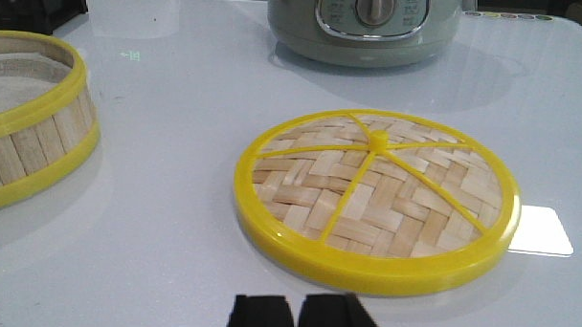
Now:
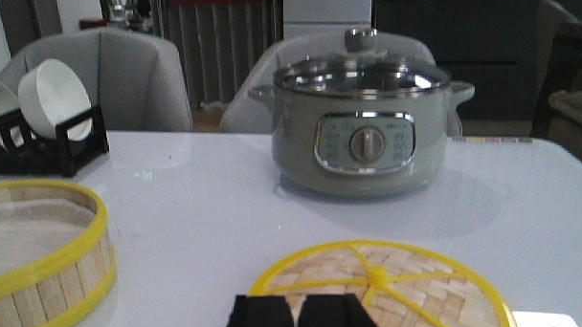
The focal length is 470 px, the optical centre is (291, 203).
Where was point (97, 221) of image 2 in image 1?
[74, 74]
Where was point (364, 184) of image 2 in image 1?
[368, 52]
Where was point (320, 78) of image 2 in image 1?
out of view
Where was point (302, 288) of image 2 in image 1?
[297, 152]
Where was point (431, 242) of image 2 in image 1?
[435, 116]
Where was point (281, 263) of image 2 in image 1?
[276, 129]
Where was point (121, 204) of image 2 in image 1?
[102, 66]
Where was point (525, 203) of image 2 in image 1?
[537, 80]
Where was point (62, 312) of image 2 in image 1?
[43, 167]
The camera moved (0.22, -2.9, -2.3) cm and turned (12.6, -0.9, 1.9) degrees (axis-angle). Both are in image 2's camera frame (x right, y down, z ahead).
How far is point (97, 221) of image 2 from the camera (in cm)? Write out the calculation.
Match in image 1: (74, 74)
Lens distortion: small
Corrected for the turn = (74, 74) rotated by (-12.6, 0.9, -1.9) degrees = (88, 188)
Shift in y = 188 - 221 = -33 px
Pixels from centre = 188 - 203 = -15 px
Depth = (focal length · move down - pixels from centre · move ahead) / shift = (470 · (-2.9) - (-15) · (-2.3)) / (-33) = (-1363 - 34.5) / (-33) = -1397.5 / (-33) = 42.3 cm
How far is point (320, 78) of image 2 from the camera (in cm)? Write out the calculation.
Match in image 1: out of view, so can't triangulate
Estimated depth ≈ 65.4 cm
